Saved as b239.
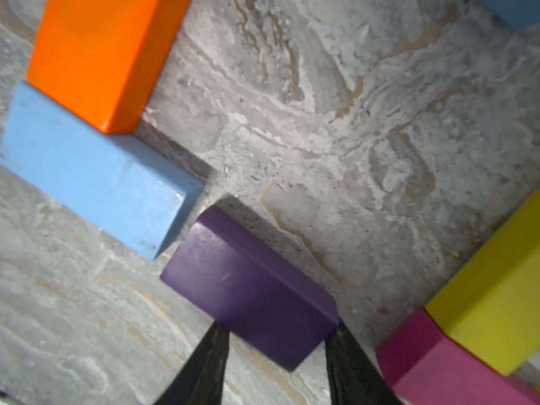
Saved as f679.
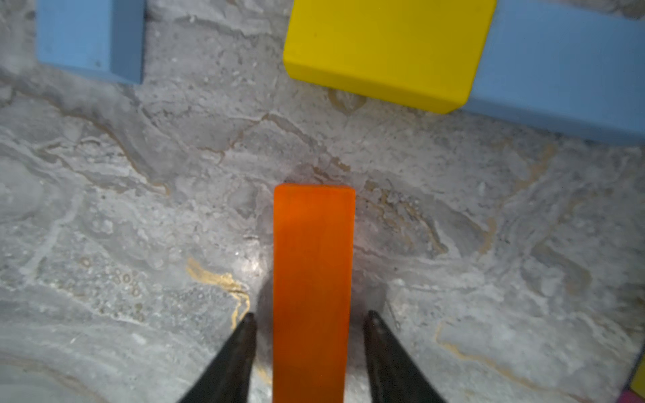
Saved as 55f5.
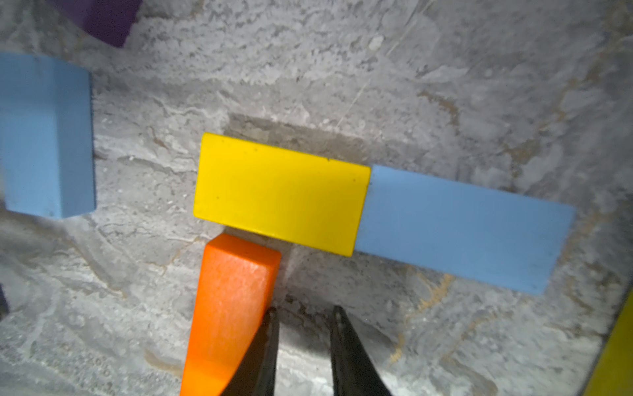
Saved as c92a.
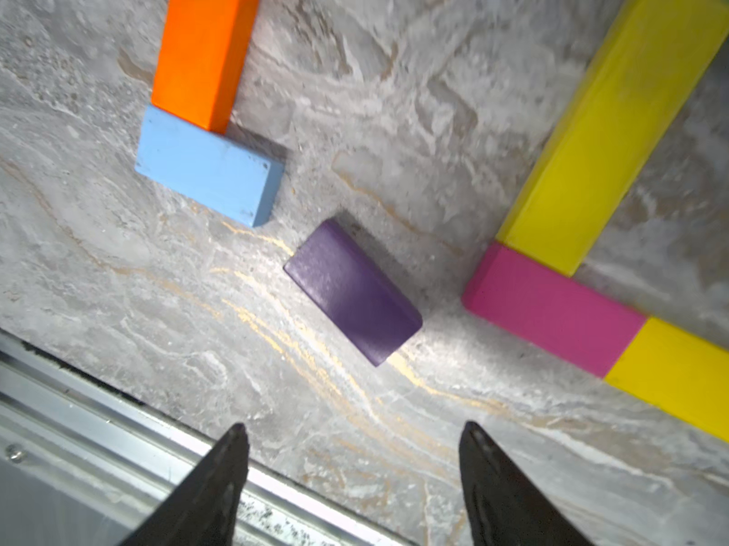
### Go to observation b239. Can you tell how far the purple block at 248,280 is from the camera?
About 7.9 cm.

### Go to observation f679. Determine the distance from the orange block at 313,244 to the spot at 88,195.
About 10.2 cm.

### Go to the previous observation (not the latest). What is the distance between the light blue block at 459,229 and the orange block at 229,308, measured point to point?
About 8.4 cm.

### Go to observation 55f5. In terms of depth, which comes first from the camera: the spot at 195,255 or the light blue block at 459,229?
The light blue block at 459,229.

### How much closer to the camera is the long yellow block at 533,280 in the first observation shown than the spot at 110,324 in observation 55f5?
4.4 cm.

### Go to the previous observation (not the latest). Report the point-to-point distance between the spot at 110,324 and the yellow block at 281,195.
About 11.5 cm.

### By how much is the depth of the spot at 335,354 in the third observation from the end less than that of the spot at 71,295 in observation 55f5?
3.0 cm.

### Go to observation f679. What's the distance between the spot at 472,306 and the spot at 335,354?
About 6.0 cm.

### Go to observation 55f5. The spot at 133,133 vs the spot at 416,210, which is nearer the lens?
The spot at 416,210.

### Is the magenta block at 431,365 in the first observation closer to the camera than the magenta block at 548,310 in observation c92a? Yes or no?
Yes.

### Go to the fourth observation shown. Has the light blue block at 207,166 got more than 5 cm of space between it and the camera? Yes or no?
Yes.

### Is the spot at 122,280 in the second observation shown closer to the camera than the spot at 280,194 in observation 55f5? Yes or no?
No.

